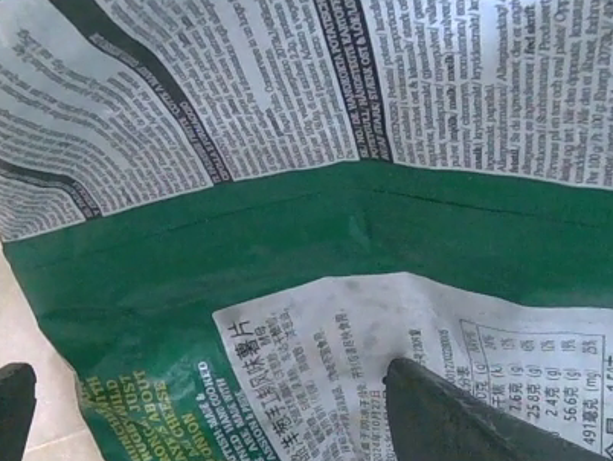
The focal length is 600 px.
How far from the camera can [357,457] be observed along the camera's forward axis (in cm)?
16.1

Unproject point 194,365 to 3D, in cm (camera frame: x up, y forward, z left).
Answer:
(-3.5, 14.9, 2.9)

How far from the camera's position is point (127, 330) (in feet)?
0.481

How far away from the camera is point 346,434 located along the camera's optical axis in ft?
0.523

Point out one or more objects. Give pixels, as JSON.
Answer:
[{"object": "green-and-white packet", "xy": [357, 206]}]

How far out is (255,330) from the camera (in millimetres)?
146

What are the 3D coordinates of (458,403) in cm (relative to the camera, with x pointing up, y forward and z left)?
(-3.2, 11.1, -2.8)

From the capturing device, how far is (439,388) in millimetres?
121

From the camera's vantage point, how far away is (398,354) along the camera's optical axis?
0.474 feet

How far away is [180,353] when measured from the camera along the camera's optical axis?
0.487 ft

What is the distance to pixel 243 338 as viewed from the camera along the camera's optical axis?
14.7 cm
